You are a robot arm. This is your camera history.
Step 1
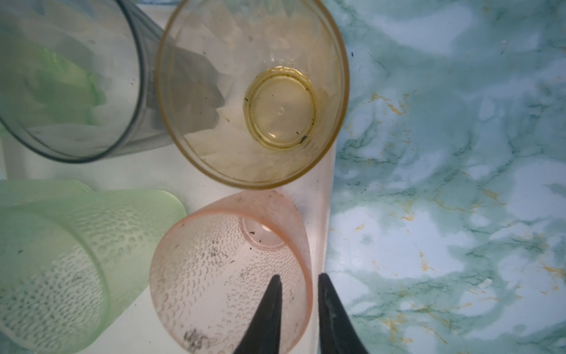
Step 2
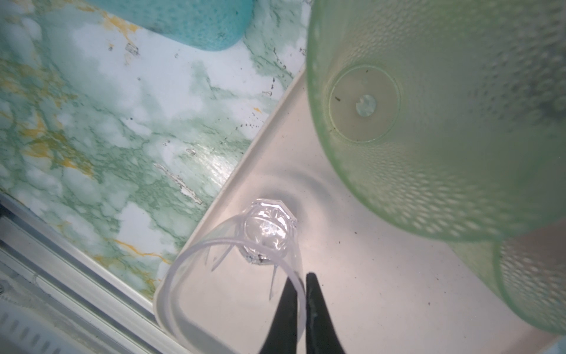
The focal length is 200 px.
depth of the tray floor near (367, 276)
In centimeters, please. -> The depth is 16.1 cm.
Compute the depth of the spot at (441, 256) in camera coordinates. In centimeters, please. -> The spot at (441, 256) sits about 15.5 cm away.
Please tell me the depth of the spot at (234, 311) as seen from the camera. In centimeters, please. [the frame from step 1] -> It's about 11.2 cm away.
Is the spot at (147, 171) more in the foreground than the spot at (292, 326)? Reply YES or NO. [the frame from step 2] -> NO
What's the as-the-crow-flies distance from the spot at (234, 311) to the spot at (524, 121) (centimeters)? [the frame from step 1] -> Somewhere around 22.9 cm.
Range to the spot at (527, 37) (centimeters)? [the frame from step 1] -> I'd say 13.4 cm.
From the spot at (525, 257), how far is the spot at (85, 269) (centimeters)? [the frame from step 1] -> It's about 28.5 cm.
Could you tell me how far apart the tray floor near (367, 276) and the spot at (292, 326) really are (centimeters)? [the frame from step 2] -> It comes to 11.8 cm.
